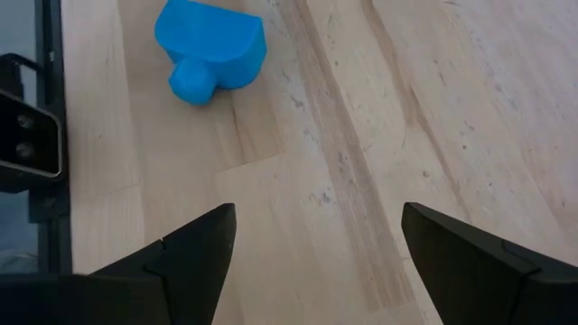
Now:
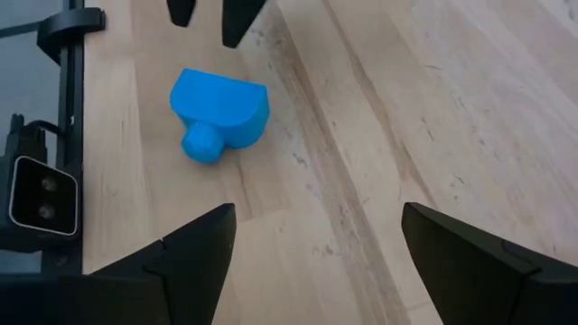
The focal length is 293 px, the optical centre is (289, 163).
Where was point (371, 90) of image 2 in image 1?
[380, 28]
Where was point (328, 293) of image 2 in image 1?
[322, 241]
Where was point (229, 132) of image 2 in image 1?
[221, 69]
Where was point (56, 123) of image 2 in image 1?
[33, 58]
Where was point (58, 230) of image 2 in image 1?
[41, 170]
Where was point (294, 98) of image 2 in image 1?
[294, 36]
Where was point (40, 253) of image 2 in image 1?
[26, 193]
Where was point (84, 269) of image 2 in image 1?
[72, 212]
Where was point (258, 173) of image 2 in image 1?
[253, 117]
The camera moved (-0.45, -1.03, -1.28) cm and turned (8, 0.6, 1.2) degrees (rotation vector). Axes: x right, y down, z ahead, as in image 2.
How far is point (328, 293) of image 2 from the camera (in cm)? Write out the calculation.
Match in image 1: (322, 241)
Lens distortion: small
With the camera's turn undone = (322, 241) rotated by (-8, -0.6, -1.2) degrees = (323, 286)
Parallax in y = 286 - 293 = -7 px, too small to triangulate
Depth by eye ~ 17.5 cm
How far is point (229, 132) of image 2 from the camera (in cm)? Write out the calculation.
Match in image 1: (221, 69)
Lens distortion: small
With the camera's turn undone = (221, 69) rotated by (-8, -0.6, -1.2) degrees = (219, 114)
Parallax in y = 114 - 132 = -18 px
Pixels from centre = 114 - 163 = -49 px
Depth = (focal length * move down - pixels from centre * move ahead) / parallax = (293 * (-1.03) - (-49) * (-1.28)) / (-18) = (-301.79 - 62.72) / (-18) = -364.51 / (-18) = 20.3 cm
